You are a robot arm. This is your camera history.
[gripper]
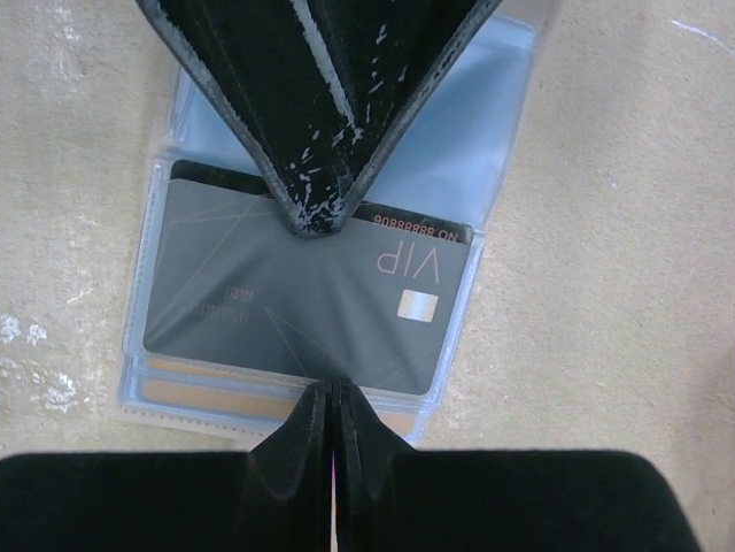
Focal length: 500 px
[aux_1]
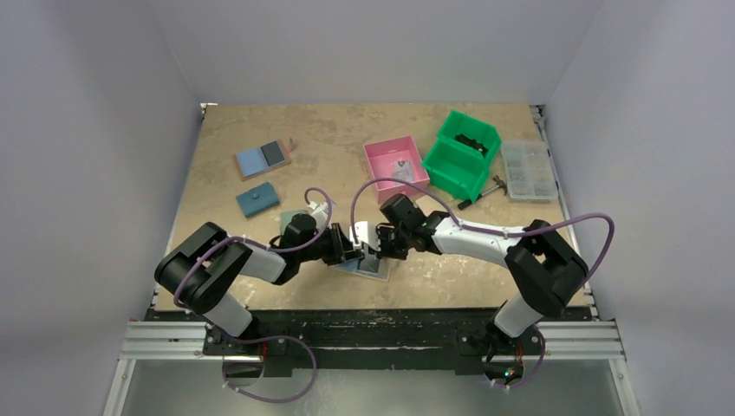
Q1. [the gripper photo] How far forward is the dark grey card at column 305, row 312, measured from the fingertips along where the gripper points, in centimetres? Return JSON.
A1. {"value_cm": 2}

